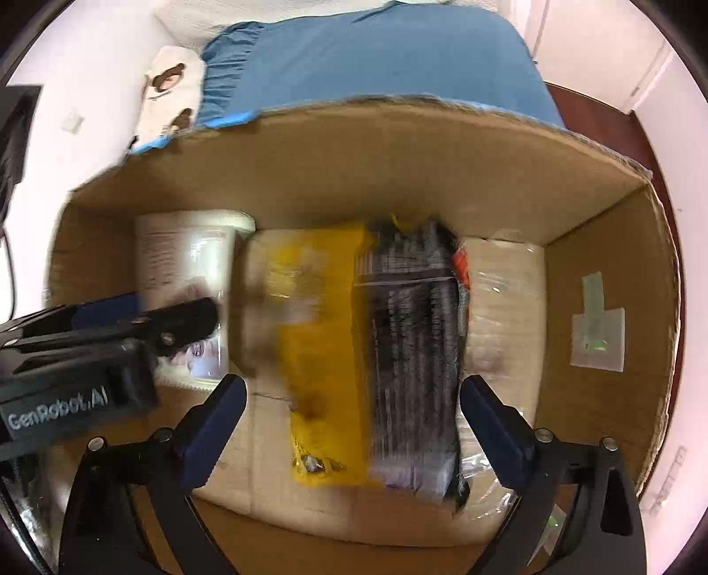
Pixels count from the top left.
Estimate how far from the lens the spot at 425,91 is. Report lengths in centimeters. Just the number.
52.3
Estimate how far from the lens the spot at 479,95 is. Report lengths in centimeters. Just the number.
49.3
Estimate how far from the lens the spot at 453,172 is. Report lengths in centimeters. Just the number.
9.7
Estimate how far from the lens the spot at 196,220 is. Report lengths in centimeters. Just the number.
14.5
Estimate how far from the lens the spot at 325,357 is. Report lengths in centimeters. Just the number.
12.4
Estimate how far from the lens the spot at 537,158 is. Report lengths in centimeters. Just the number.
7.5
